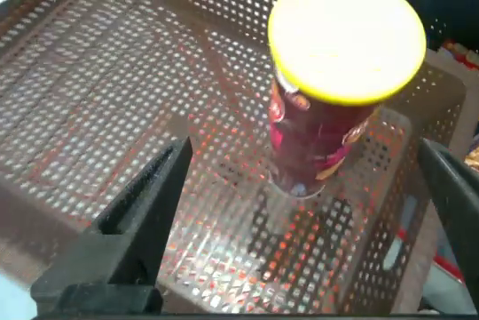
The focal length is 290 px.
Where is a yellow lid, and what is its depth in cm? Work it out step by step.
Position in the image: (347, 44)
Opposite edges: (271, 52), (424, 52)
Span in the image = 424 − 271 = 153 px
Actual span ≈ 6.4 cm
Depth = focal length × actual span ÷ span in the image = 290 × 6.4 ÷ 153 = 12.1 cm
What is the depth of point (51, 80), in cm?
32.7
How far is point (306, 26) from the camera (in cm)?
12.1
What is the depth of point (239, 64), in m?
0.355
